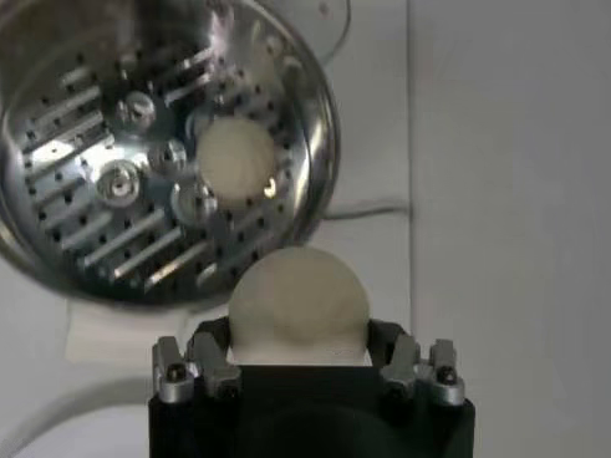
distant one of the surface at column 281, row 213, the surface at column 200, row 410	surface at column 281, row 213
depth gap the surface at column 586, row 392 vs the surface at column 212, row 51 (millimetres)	200
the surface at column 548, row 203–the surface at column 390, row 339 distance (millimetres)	591
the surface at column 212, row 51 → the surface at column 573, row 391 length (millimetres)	663
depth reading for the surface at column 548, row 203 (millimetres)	673
